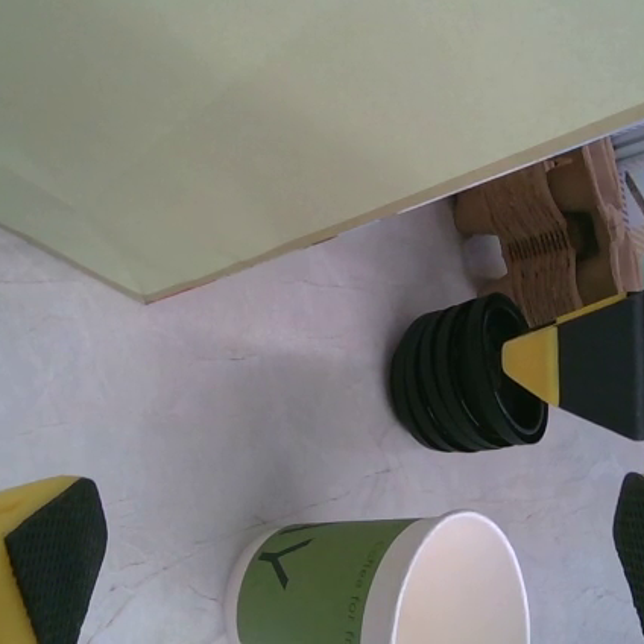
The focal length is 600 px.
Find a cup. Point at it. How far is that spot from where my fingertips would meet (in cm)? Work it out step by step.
Where the fingertips would meet: pixel (359, 507), depth ≈ 9.3 cm
Cup: pixel (432, 579), depth ≈ 26.3 cm
Forward = object depth - fingertip depth = 26.3 - 9.3 = 17.0 cm
Right of the fingertips ≈ 3.4 cm
Down from the fingertips ≈ 9.7 cm
Total distance = √(forward² + right² + down²) = √(17.0² + 3.4² + 9.7²) = 19.9 cm
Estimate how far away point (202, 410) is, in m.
0.276
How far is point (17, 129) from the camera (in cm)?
16.9
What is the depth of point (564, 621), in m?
0.476
